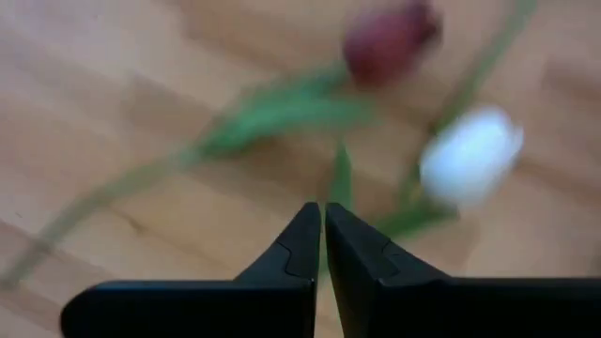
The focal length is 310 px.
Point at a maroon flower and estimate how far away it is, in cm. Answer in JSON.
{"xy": [389, 42], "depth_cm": 15.1}
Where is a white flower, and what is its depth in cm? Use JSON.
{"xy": [470, 154], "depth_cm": 14.6}
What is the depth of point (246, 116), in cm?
17.4
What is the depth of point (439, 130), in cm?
16.0
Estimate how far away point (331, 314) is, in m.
0.193
